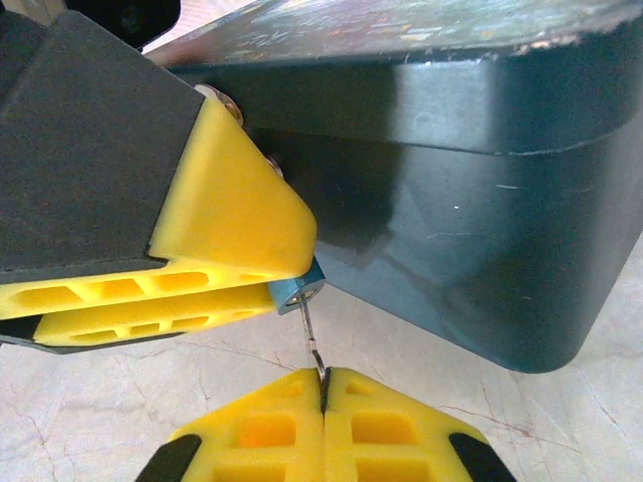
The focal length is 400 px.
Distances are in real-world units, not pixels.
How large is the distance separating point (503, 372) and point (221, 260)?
10.9 centimetres

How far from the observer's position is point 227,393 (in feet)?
0.584

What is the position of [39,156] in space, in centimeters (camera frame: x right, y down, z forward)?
(-4.6, -1.4, 6.5)

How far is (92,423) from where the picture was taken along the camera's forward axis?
204 mm

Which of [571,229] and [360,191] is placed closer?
[571,229]

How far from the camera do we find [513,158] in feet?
0.198

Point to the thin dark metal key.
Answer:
[313,341]

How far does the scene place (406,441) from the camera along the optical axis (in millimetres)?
70

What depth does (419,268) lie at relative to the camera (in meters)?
0.102

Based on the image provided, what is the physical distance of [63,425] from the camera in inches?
8.38

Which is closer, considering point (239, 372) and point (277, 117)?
point (277, 117)

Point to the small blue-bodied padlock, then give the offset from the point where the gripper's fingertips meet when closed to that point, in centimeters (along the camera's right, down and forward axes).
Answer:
[298,289], offset (-0.6, -2.4, 0.2)

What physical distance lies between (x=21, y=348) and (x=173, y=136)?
0.927 feet

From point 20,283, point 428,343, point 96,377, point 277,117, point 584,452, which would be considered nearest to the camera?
point 20,283

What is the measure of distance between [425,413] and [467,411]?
7.4 centimetres

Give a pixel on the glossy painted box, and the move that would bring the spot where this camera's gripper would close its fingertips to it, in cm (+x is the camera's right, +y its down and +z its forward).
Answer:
(482, 200), offset (2.8, -4.3, -2.2)

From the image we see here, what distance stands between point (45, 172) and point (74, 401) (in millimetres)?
206

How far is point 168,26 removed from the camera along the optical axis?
0.145 m

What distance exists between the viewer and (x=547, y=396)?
0.124m

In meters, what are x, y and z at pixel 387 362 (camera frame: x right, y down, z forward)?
(0.027, 0.046, 0.153)
